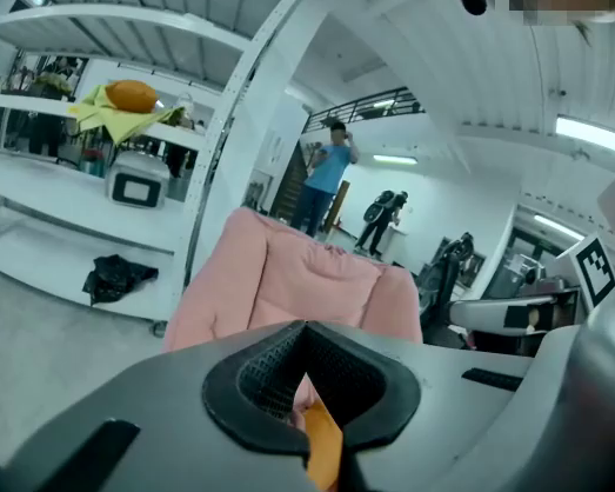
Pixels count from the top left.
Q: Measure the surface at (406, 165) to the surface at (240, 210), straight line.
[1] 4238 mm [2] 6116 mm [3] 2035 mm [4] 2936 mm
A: [1]
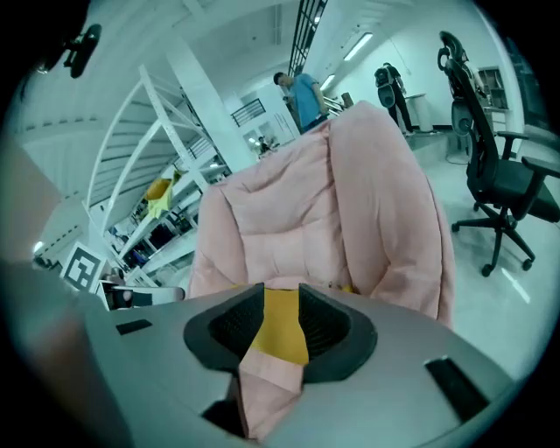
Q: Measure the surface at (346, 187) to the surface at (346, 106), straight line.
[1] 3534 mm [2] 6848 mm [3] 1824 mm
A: [1]
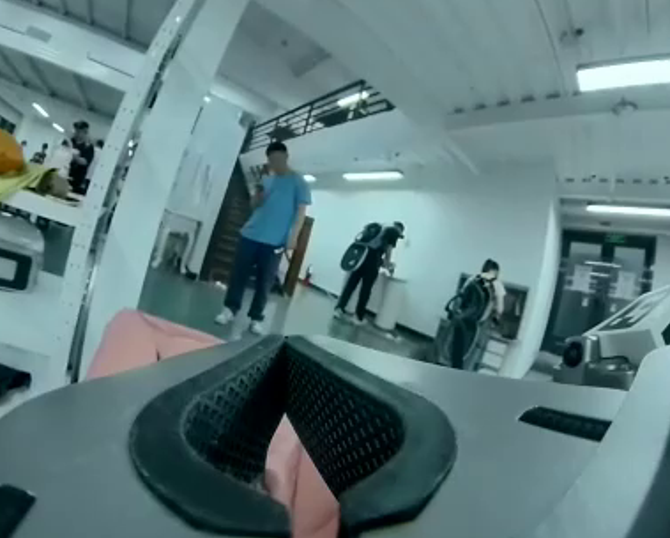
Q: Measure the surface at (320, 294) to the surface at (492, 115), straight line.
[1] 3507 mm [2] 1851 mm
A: [1]
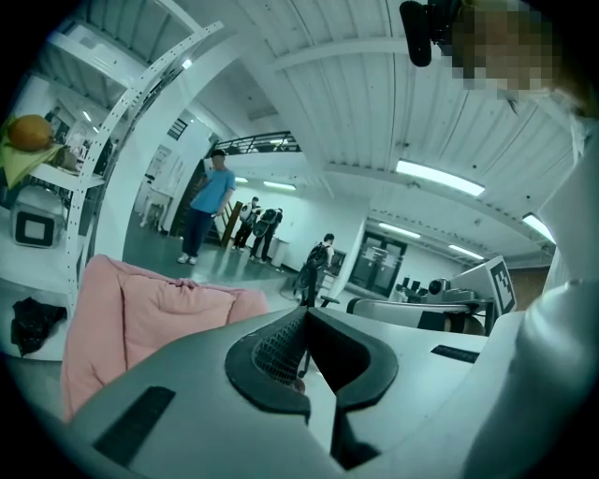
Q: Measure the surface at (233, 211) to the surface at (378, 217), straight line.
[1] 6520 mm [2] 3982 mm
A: [2]
